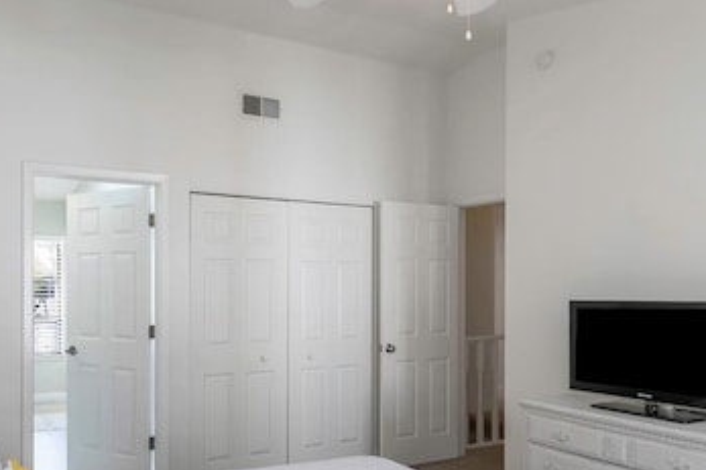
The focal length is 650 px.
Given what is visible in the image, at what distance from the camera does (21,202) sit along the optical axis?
345 cm

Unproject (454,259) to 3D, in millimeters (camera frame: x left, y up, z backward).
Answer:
(-761, -205, -5198)

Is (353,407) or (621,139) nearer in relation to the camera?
(621,139)

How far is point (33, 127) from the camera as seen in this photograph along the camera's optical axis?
3537 millimetres

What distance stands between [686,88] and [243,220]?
2525 mm

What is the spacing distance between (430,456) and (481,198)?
197cm

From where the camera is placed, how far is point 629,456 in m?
3.09

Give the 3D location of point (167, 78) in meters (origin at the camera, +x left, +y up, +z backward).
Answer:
(1.15, 0.95, -4.02)

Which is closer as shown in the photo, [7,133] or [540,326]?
[7,133]

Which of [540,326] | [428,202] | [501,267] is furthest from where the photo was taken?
[501,267]

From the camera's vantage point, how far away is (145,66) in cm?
394

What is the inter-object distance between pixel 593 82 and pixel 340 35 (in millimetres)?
1602

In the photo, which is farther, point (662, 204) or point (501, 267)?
point (501, 267)

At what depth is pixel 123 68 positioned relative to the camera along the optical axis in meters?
3.86

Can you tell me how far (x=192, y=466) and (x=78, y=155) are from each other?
6.61 feet

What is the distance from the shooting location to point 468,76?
516 centimetres

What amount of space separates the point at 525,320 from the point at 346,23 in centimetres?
218

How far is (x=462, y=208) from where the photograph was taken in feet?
17.1

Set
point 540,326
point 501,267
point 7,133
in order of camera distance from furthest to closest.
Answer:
1. point 501,267
2. point 540,326
3. point 7,133

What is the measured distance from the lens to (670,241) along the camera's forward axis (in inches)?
141

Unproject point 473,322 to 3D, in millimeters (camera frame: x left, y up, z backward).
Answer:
(-1139, -869, -6508)

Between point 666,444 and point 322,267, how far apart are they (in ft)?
7.77

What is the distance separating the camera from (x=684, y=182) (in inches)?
140
